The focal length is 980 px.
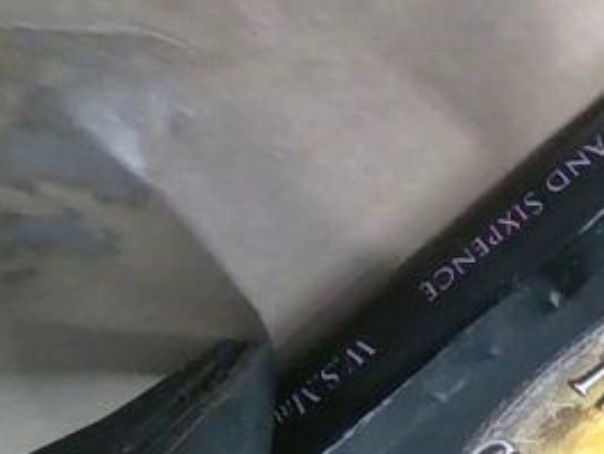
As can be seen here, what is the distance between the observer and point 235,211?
0.137 metres

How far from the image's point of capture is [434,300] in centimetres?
14.9

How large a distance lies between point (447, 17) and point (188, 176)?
4.0 cm

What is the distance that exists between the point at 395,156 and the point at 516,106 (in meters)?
0.020

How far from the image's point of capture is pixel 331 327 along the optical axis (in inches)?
6.28

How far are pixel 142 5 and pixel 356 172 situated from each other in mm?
41

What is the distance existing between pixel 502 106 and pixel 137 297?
58 millimetres

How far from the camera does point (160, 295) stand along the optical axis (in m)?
0.142

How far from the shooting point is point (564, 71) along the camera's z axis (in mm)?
142

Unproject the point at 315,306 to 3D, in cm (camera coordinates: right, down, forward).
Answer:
(0.3, 1.2, 15.6)

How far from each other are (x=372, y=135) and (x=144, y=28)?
36mm

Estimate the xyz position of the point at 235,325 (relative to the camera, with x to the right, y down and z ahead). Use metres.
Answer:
(-0.009, 0.014, 0.151)

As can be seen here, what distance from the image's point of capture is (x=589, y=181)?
144 millimetres

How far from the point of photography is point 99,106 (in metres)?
0.119

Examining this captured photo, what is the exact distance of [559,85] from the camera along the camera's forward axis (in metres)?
0.143

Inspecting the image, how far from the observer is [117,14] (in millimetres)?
113

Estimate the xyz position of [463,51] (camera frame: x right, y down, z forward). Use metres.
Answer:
(0.022, -0.024, 0.133)
